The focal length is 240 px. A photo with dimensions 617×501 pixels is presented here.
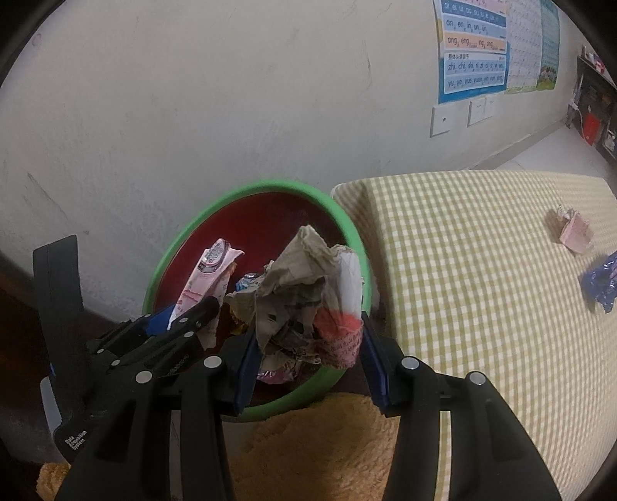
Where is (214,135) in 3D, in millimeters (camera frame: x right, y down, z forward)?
(-147, -196, 313)

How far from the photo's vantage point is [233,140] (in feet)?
1.102

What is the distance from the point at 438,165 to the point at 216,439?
773mm

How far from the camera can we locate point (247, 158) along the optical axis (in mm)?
373

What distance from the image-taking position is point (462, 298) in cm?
17.3

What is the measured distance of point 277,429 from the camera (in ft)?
0.403

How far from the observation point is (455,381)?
65 millimetres

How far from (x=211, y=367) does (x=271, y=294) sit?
3.9cm

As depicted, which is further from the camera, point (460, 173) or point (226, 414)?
point (460, 173)

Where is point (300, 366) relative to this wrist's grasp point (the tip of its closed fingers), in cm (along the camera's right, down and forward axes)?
(-1.2, 10.6, 16.7)

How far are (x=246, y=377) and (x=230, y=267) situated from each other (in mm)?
149

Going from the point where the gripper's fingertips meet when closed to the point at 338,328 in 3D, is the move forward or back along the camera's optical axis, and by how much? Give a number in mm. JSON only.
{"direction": "back", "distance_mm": 38}

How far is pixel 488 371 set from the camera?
13.7cm

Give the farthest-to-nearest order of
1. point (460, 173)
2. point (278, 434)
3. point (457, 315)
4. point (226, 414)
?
point (460, 173) > point (457, 315) > point (278, 434) > point (226, 414)

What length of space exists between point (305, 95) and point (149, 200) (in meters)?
0.322

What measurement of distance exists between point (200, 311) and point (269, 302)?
104 millimetres

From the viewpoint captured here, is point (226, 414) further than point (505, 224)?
No

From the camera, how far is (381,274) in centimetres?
21.7

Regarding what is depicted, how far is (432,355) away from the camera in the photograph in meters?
0.160

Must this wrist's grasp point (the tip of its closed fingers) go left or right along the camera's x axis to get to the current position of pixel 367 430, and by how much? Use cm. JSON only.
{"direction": "right", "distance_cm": 3.2}

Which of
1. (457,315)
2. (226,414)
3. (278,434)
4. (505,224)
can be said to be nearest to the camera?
(226,414)

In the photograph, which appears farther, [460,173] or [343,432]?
[460,173]

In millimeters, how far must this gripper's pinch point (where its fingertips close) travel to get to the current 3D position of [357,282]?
45

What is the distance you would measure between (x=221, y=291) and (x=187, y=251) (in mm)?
110

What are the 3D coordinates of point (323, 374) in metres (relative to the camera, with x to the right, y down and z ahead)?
(0.010, 0.080, 0.153)

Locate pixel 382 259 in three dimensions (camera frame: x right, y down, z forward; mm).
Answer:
(70, -1, 217)

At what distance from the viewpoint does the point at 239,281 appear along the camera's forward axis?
0.365m
